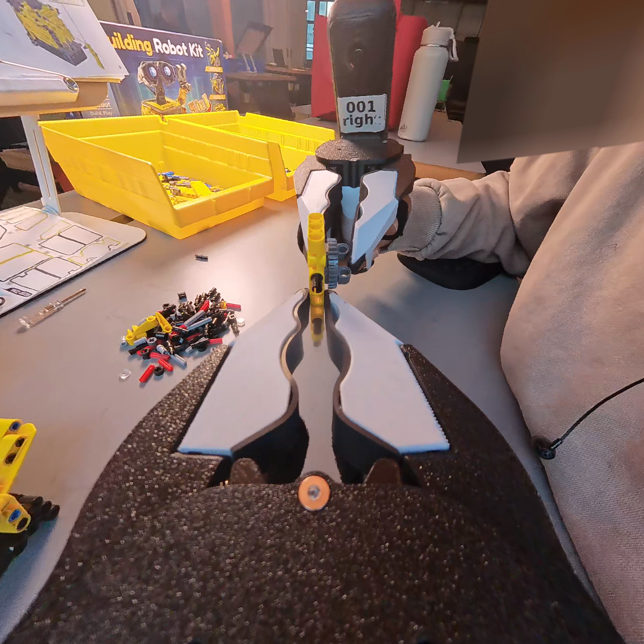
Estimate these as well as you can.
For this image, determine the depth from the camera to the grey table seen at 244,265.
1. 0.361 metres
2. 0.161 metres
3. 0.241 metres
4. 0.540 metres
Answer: 1
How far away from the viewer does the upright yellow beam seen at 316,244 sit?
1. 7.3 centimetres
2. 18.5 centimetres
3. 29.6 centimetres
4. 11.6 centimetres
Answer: 4
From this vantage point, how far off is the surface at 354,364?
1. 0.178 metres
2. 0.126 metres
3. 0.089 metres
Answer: 3
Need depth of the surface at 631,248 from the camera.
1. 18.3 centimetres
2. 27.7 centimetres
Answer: 1
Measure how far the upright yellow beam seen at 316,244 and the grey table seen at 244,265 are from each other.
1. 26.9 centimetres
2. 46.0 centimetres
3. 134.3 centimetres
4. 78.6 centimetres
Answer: 1
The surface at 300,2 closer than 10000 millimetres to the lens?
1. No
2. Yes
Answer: 2
